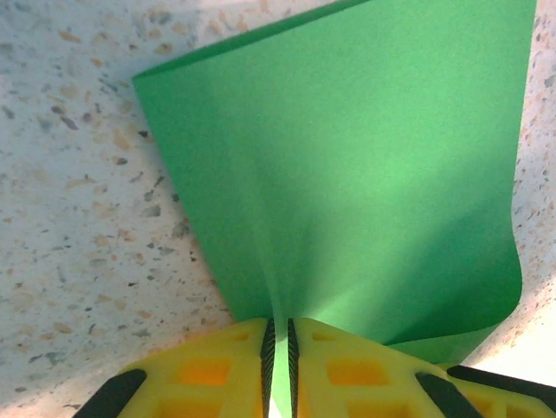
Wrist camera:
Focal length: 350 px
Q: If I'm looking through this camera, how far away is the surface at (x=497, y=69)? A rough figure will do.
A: approx. 9 cm
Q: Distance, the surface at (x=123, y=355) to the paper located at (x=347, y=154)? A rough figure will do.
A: approx. 7 cm
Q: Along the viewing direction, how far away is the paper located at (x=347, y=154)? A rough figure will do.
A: approx. 8 cm
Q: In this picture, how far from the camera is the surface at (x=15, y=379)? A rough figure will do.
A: approx. 7 cm
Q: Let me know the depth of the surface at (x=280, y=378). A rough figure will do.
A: approx. 10 cm
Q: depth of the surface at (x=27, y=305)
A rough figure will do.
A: approx. 6 cm
